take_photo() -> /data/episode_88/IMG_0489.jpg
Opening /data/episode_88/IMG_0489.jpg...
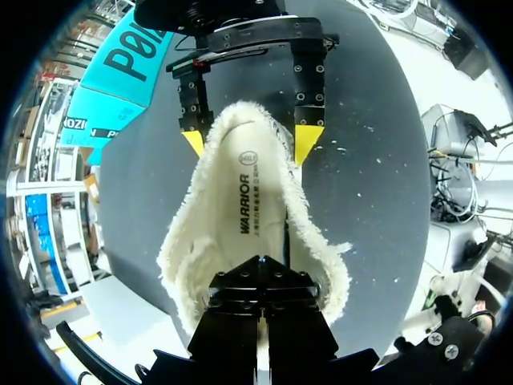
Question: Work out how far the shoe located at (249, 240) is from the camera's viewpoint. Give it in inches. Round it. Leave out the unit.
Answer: 5

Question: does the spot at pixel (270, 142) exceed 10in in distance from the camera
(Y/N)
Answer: N

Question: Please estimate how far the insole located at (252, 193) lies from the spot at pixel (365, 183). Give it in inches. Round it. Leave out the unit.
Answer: 4

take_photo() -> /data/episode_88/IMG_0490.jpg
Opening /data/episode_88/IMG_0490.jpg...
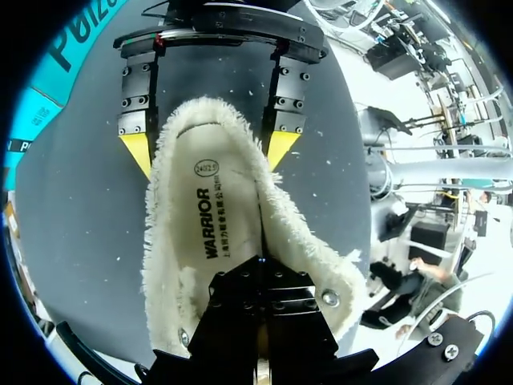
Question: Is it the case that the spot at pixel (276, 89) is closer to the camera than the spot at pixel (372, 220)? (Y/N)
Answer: Y

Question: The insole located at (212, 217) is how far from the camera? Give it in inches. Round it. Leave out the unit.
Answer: 4

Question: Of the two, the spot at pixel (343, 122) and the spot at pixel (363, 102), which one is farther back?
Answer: spot at pixel (363, 102)

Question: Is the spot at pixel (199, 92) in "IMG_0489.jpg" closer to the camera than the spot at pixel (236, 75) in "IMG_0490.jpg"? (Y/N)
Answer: Y

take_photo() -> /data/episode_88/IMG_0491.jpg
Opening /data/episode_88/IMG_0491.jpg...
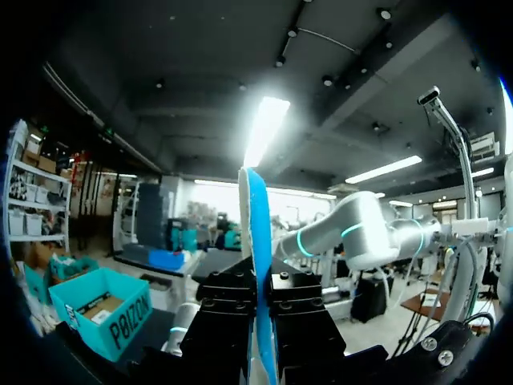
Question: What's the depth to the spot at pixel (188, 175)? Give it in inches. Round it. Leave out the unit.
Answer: 210

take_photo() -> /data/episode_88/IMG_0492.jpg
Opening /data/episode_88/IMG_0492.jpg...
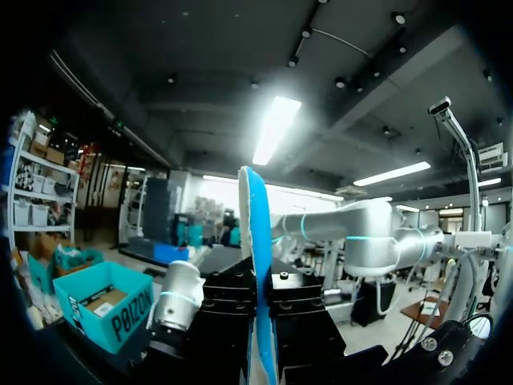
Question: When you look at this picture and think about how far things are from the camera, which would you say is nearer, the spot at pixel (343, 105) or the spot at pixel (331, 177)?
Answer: spot at pixel (343, 105)

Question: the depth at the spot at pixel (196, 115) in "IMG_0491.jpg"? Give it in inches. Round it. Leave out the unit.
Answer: 110

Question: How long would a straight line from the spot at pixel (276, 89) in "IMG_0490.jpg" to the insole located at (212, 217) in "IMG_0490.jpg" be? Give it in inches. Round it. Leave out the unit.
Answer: 4

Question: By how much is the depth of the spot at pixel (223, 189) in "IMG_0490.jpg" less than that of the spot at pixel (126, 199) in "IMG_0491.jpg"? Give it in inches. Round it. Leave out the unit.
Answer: 129

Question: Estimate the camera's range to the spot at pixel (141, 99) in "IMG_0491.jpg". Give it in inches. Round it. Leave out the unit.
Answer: 91

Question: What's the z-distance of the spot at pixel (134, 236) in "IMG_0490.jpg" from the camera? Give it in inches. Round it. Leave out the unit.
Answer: 5

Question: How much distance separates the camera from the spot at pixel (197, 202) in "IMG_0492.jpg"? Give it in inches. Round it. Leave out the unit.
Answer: 209

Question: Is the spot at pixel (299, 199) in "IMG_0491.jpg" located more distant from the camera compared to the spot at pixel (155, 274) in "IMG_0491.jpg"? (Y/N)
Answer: Y

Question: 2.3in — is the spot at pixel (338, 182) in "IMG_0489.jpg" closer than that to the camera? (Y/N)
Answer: N

